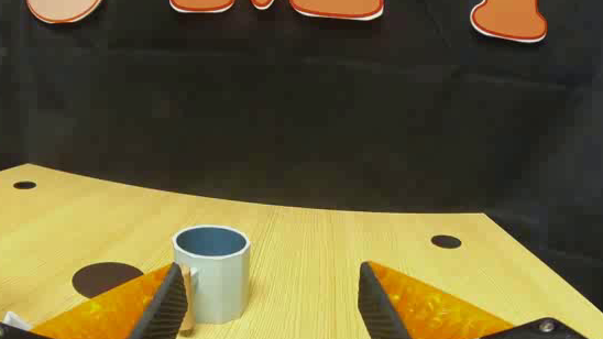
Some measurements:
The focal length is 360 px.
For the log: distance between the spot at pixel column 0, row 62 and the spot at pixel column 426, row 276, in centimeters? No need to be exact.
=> 99 cm
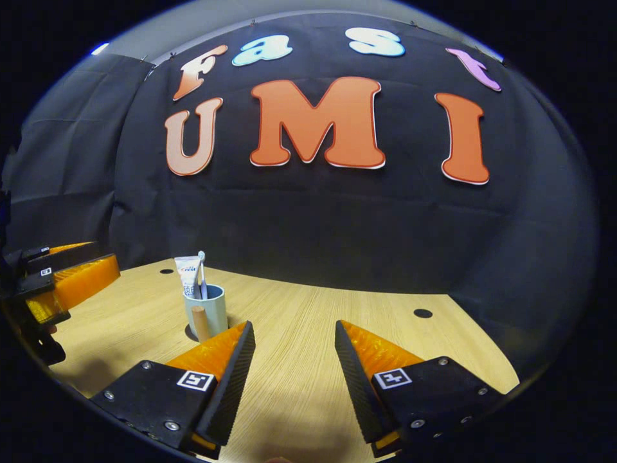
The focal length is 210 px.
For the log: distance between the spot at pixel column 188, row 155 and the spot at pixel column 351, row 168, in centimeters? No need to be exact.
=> 47 cm
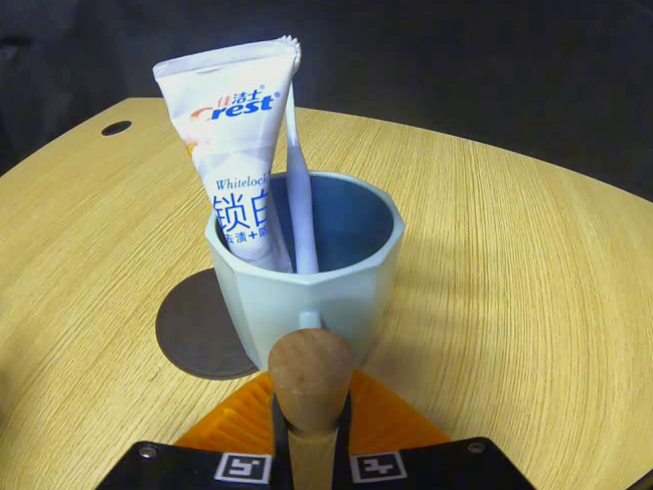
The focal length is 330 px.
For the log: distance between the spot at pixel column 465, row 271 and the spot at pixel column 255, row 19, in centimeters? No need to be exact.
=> 43 cm
